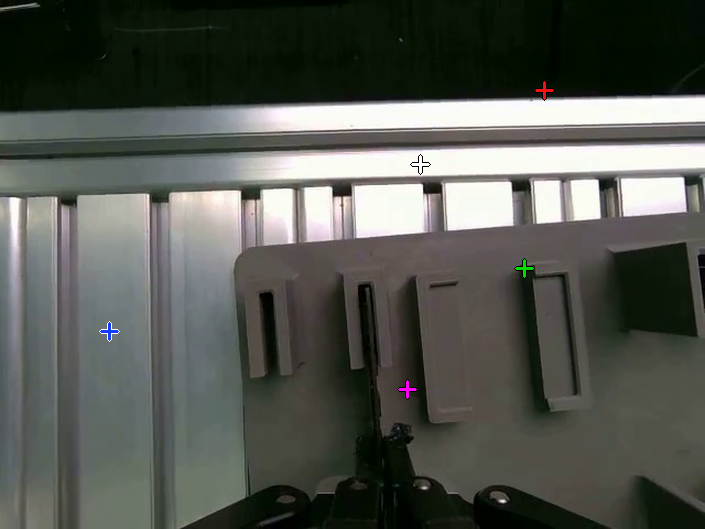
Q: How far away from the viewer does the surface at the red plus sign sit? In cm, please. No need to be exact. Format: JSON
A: {"answer_cm": 102}
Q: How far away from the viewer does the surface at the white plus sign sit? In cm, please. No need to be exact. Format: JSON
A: {"answer_cm": 19}
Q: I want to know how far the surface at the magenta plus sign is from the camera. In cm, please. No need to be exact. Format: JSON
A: {"answer_cm": 18}
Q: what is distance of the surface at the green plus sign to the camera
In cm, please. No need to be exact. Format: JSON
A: {"answer_cm": 18}
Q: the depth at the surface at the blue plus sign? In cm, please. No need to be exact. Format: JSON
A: {"answer_cm": 18}
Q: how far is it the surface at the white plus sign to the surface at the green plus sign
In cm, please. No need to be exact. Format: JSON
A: {"answer_cm": 6}
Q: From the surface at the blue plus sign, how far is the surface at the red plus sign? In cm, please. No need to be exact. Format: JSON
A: {"answer_cm": 111}
